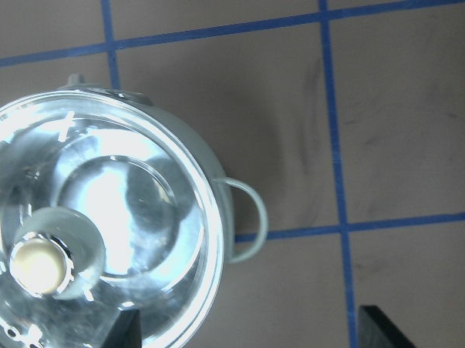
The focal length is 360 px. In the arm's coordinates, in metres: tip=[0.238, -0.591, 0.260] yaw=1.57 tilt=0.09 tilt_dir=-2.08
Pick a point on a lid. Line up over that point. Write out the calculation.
Lid: pixel (141, 192)
Going straight down, the gripper lands at: (248, 222)
Gap right in the picture: about -0.112 m
Gap up in the picture: about 0.041 m
Picture right, in the arm's axes = (cos(yaw), sin(yaw)) = (cos(1.57), sin(1.57)) = (0.001, 1.000)
Picture up, in the arm's axes = (-sin(yaw), cos(yaw)) = (-1.000, 0.001)
Move = gap right * picture right + gap up * picture up = -0.112 * (0.001, 1.000) + 0.041 * (-1.000, 0.001) = (-0.041, -0.112) m
Target = tip + move = (0.238, -0.591) + (-0.041, -0.112) = (0.197, -0.703) m
Distance to move = sqrt((-0.041)^2 + (-0.112)^2) = 0.119 m
Lined up already (within 0.02 m)? 0.119 >= 0.02, so no
